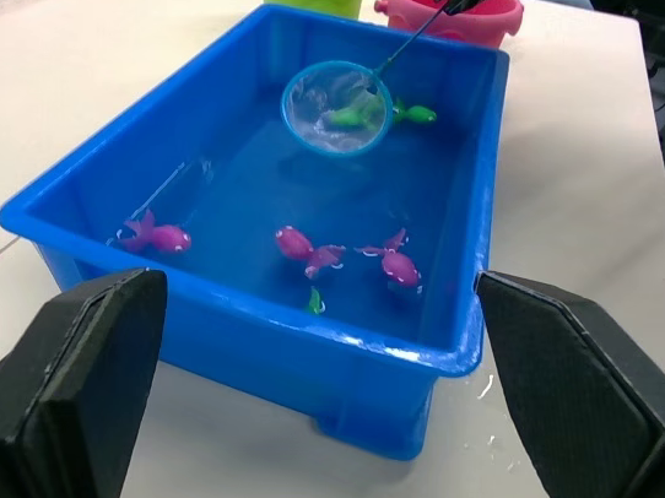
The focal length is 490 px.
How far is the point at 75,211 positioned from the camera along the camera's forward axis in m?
0.214

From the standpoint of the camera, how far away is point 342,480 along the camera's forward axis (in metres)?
0.201

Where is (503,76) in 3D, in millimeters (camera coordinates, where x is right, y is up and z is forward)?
(111, 113, 322)

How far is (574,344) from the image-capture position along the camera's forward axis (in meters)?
0.068

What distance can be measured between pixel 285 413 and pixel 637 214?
30.6 cm

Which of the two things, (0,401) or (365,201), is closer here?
(0,401)

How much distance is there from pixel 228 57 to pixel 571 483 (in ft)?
1.048

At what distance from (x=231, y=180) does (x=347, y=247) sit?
0.310ft

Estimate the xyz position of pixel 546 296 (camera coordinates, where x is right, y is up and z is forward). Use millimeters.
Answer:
(34, -8, 78)

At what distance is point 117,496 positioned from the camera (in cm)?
6.7

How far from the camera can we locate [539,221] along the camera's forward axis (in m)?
0.339

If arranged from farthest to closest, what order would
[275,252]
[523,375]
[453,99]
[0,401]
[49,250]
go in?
[453,99], [275,252], [49,250], [523,375], [0,401]

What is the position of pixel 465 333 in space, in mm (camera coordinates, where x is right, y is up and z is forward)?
(45, -28, 164)

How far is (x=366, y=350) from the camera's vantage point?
0.155 m

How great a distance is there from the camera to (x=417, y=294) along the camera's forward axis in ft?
0.826

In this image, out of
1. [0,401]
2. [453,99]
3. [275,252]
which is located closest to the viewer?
[0,401]

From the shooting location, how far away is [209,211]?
0.944 ft

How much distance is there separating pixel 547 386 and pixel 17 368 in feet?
0.243

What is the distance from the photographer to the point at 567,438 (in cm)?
6.9

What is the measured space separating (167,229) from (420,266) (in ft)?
0.451

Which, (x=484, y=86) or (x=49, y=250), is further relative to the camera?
(x=484, y=86)

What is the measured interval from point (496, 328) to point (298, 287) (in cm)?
16.3

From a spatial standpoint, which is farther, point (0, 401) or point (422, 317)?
point (422, 317)
